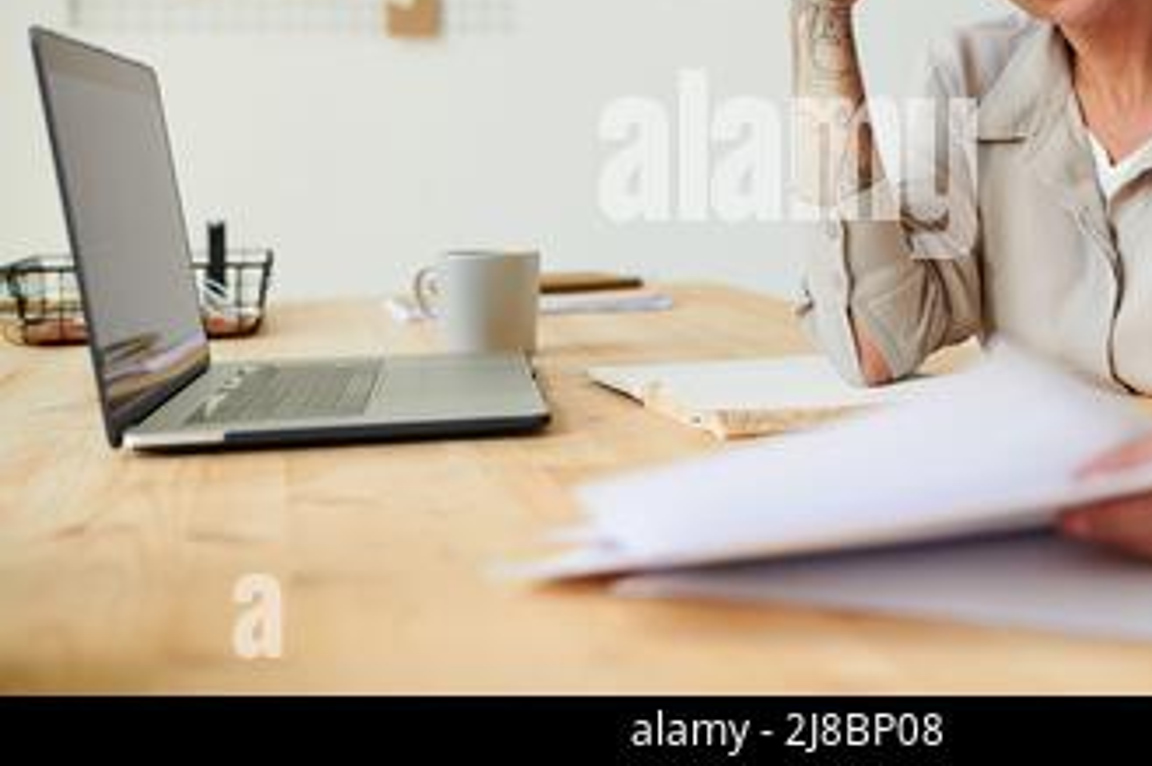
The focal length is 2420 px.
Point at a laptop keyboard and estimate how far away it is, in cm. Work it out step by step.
Pixel: (288, 393)
Edge pixels: (187, 417), (376, 383)
Size in the image = √((376 - 187)² + (417 - 383)²) = 192 px
Actual size ≈ 11.7 cm
Depth = focal length × actual size / size in the image = 2420 × 11.7 / 192 = 147.5 cm
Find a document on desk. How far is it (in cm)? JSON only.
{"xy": [978, 589], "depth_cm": 99.3}
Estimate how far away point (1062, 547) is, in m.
1.02
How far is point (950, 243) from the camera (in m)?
1.65
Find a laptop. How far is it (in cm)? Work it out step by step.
Pixel: (173, 320)
Edge pixels: (29, 33), (523, 431)
Size in the image = √((523 - 29)² + (431 - 33)²) = 634 px
Actual size ≈ 36.8 cm
Depth = focal length × actual size / size in the image = 2420 × 36.8 / 634 = 140.5 cm
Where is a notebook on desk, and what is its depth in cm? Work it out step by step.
Pixel: (747, 393)
Edge pixels: (590, 376), (922, 386)
Size in the image = √((922 - 590)² + (386 - 376)²) = 332 px
Actual size ≈ 19.5 cm
Depth = focal length × actual size / size in the image = 2420 × 19.5 / 332 = 142.1 cm
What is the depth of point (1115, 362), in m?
1.56
